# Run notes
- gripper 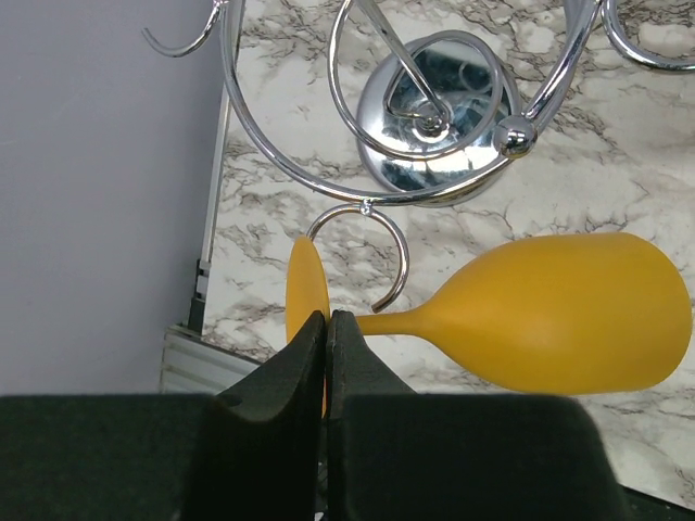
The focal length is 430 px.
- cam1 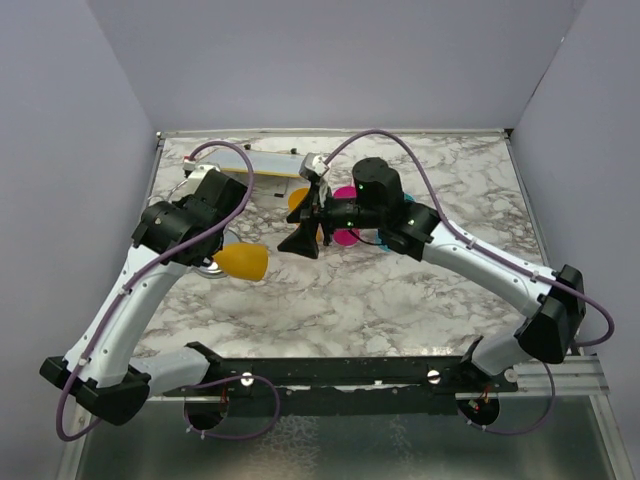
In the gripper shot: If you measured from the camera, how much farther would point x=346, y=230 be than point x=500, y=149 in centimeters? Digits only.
29.2
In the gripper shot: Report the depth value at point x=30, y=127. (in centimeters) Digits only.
31.7
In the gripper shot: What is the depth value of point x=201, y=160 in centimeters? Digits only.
49.0
